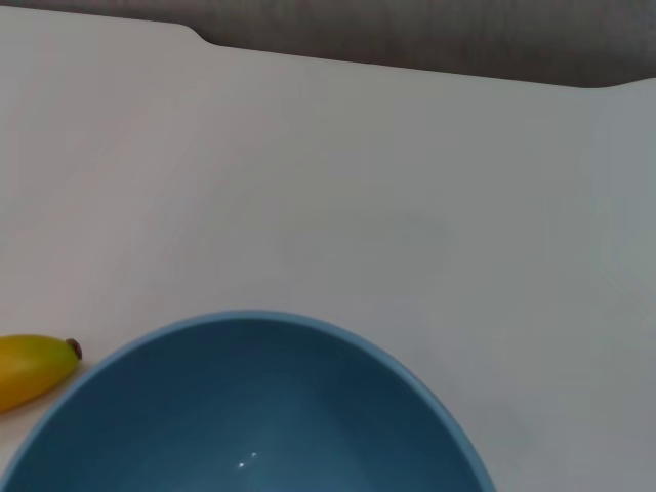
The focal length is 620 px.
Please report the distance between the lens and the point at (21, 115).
roughly 0.484 metres
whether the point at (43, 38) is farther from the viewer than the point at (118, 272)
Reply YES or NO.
YES
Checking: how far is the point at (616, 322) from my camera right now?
roughly 0.329 metres
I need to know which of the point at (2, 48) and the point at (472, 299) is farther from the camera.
the point at (2, 48)
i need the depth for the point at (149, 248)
roughly 0.390 metres
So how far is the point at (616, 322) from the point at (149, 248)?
roughly 0.274 metres
